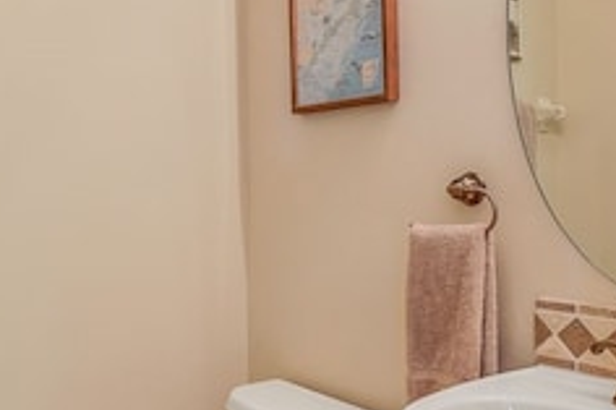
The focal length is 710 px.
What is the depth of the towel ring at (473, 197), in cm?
125.4
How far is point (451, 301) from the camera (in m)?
1.222
